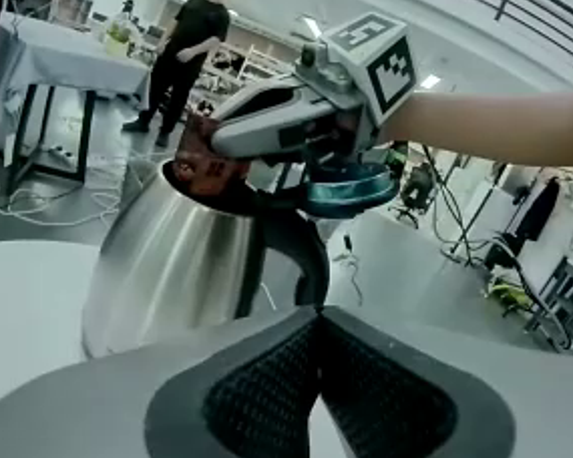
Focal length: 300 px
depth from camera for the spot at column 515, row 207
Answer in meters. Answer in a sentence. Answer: The spot at column 515, row 207 lies at roughly 3.613 meters from the camera.
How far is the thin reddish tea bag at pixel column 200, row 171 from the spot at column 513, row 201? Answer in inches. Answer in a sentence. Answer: From the thin reddish tea bag at pixel column 200, row 171 to the spot at column 513, row 201 it is 183.7 inches.
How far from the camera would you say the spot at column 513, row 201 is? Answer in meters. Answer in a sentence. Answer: Looking through the camera, the spot at column 513, row 201 is about 3.606 meters away.
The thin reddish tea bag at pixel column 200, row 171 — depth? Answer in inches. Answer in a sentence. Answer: The z-distance from the camera to the thin reddish tea bag at pixel column 200, row 171 is 9.6 inches.
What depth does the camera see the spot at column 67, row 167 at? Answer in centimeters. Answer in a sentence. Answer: Along the camera's viewing axis, the spot at column 67, row 167 is 169.9 centimeters out.
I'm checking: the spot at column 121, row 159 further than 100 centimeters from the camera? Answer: yep
